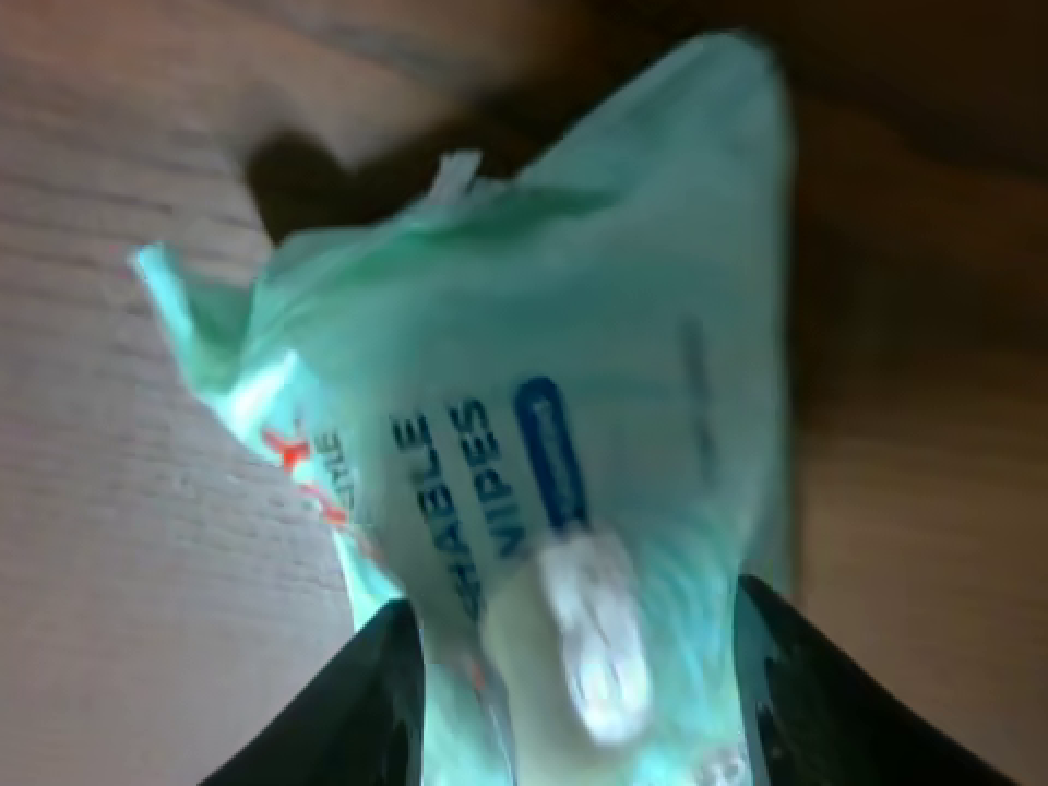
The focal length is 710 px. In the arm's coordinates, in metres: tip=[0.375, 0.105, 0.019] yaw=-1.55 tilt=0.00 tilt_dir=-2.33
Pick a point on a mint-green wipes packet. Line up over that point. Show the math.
Mint-green wipes packet: pixel (522, 415)
Spot straight below the gripper: (555, 649)
Gap right in the picture ≈ -0.004 m
Gap up in the picture ≈ 0.031 m
Picture right, in the arm's axes = (cos(yaw), sin(yaw)) = (cos(-1.55), sin(-1.55)) = (0.021, -1.000)
Picture up, in the arm's axes = (-sin(yaw), cos(yaw)) = (1.000, 0.021)
Move = gap right * picture right + gap up * picture up = -0.004 * (0.021, -1.000) + 0.031 * (1.000, 0.021) = (0.031, 0.005) m
New position = tip + move = (0.375, 0.105) + (0.031, 0.005) = (0.406, 0.110) m
Distance to move = sqrt(0.031^2 + 0.005^2) = 0.031 m
Lined up before the move (within 0.02 m)? 0.031 >= 0.02, so no
